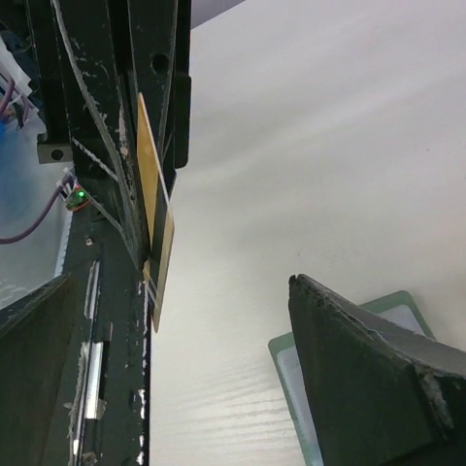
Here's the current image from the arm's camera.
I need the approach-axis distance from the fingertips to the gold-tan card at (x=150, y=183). 0.034 m
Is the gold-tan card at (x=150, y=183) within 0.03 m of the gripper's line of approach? Yep
